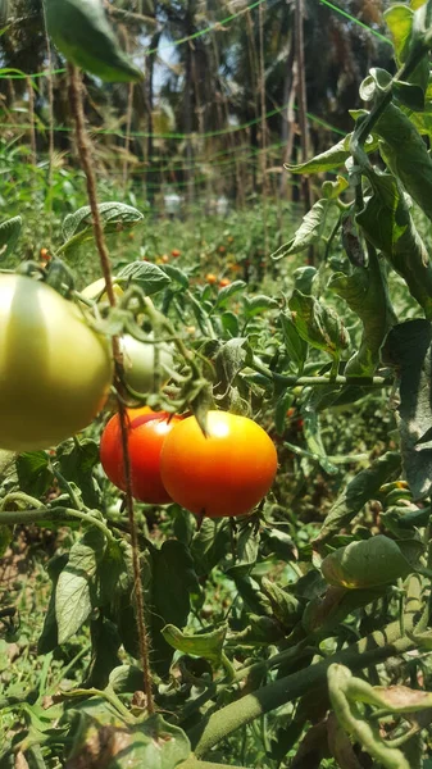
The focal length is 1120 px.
the orange tomato at (218, 464) grip opening: 6.4 centimetres
